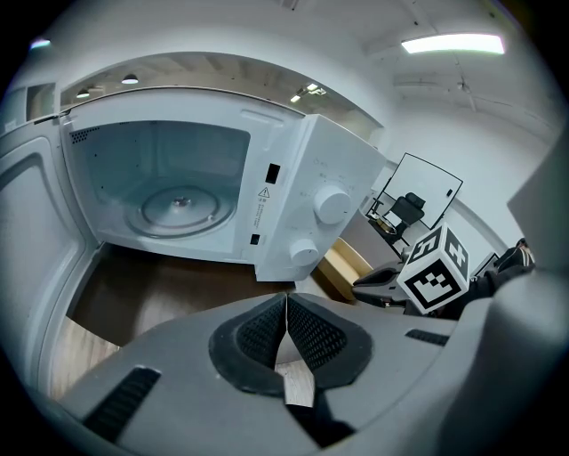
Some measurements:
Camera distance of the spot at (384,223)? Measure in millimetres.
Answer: 1702 millimetres
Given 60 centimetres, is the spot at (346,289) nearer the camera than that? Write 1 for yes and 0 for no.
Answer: 1
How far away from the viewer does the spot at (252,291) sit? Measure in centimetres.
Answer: 22.0 centimetres
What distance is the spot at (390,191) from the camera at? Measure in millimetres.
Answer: 2237 millimetres
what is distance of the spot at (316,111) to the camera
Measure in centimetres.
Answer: 352.9 centimetres
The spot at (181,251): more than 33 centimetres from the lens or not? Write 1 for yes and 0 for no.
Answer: 0
